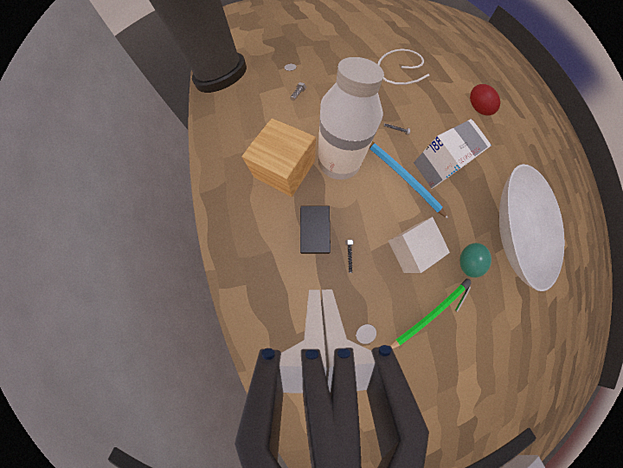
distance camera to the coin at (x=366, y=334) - 0.201 metres.
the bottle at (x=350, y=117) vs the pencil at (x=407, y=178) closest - The bottle.
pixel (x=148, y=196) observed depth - 0.466 metres.
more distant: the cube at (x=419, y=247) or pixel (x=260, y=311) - Pixel (x=260, y=311).
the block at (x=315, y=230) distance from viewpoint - 0.203 metres.
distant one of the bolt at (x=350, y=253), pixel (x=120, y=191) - Pixel (x=120, y=191).
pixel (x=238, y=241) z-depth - 0.219 metres.
